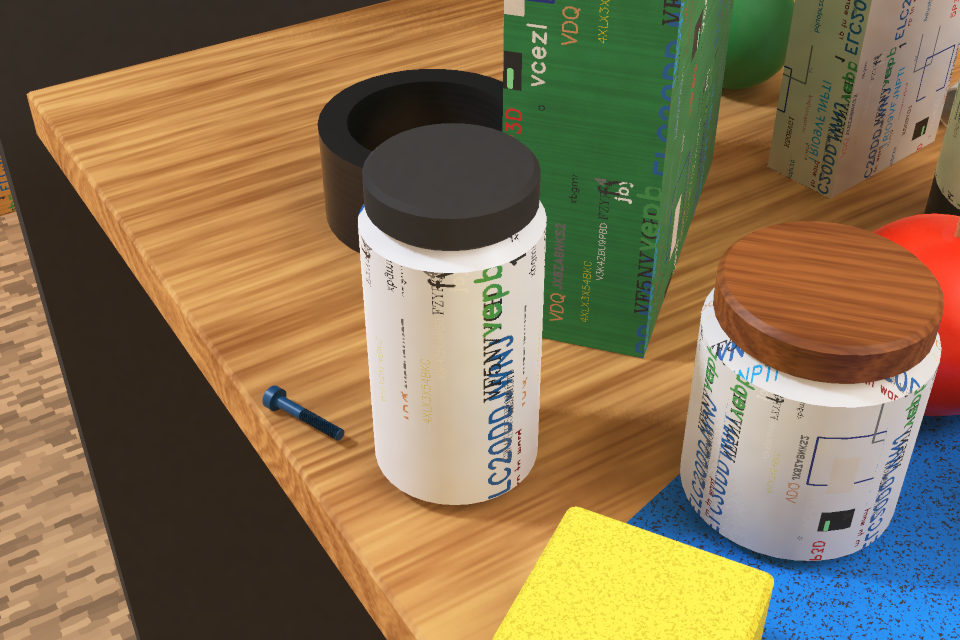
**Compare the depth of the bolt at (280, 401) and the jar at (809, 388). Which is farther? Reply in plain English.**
The bolt is farther.

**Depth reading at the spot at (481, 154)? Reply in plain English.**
Approximately 38.7 cm.

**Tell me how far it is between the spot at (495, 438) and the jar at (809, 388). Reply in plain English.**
approx 10.8 cm

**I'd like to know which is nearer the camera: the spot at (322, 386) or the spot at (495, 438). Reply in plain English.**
The spot at (495, 438) is closest.

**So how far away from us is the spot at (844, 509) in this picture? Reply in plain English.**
I'd estimate 39.9 cm.

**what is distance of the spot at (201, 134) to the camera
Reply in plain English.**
65.4 cm, roughly.

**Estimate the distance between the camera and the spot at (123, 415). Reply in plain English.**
About 94.7 cm.

